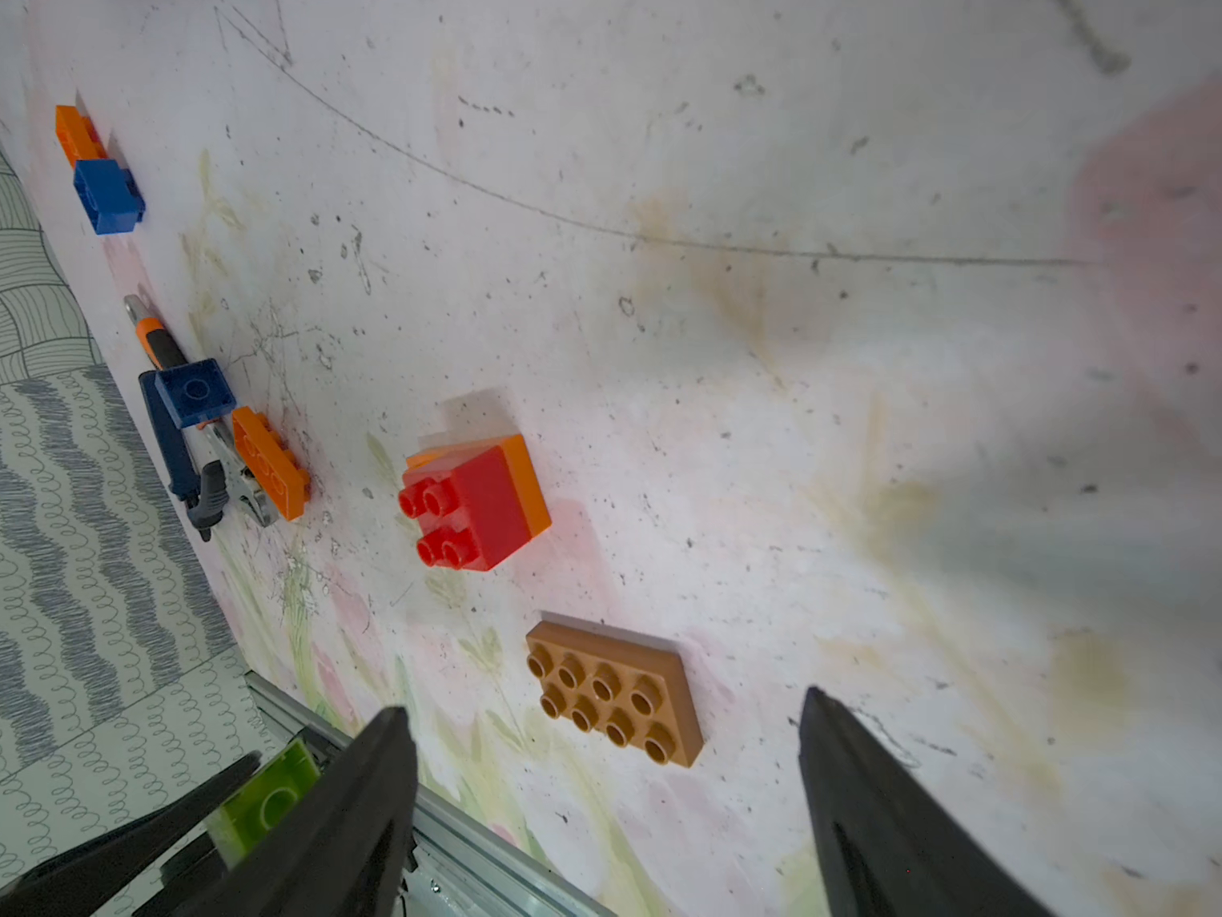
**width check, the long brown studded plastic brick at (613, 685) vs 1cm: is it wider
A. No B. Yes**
B

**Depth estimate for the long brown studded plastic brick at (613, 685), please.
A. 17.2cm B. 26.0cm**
A

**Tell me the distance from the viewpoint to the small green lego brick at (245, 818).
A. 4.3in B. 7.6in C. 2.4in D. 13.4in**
B

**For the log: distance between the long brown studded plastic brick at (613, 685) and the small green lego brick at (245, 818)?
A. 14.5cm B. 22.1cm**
A

